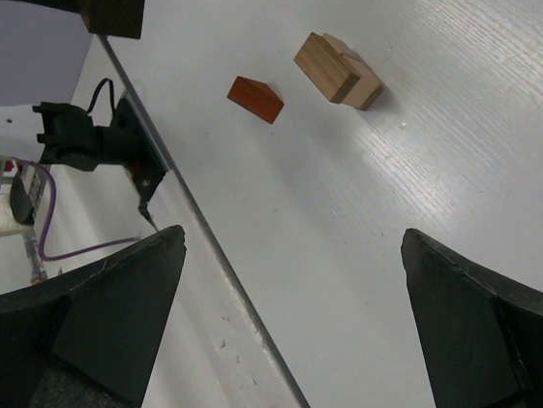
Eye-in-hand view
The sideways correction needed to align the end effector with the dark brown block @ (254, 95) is 5.4 cm left.
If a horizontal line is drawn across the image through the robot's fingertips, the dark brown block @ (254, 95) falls above it.
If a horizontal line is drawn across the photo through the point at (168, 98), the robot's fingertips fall below it.
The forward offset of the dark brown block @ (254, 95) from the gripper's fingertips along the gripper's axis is 26.6 cm.
